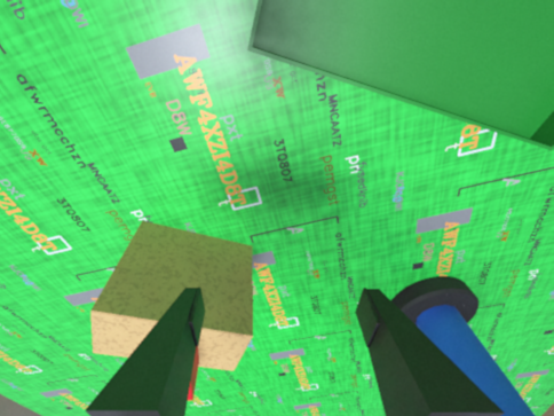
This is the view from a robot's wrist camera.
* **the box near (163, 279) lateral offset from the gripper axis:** left 7.8 centimeters
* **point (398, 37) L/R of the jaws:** right
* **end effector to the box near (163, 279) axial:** 5.9 centimeters
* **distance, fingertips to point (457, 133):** 18.8 centimeters
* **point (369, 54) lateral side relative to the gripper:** right
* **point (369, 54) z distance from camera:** 16.3 centimeters
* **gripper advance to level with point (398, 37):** 12.3 centimeters
